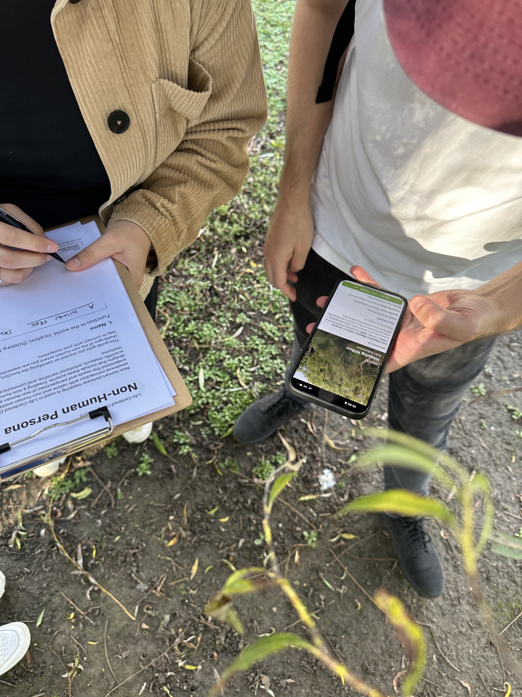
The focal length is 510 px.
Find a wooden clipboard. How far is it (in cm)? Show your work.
Position in the image: (151, 341)
Opposite edges: (97, 215), (168, 414)
Size in pixels = sqrt((168 - 97)^2 + (414 - 215)^2) = 211 px
True size ≈ 26.9 cm
Depth = focal length * true size / size in pixels = 510 * 26.9 / 211 = 65.0 cm
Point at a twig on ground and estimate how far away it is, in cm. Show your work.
Position in the image: (71, 559)
Opposite edges: (51, 497), (132, 620)
Size in pixels = sqrt((132 - 51)^2 + (620 - 497)^2) = 147 px
True size ≈ 31.3 cm
Depth = focal length * true size / size in pixels = 510 * 31.3 / 147 = 108.6 cm
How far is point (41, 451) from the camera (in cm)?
58.4
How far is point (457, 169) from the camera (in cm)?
61.3
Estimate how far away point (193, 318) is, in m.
1.40
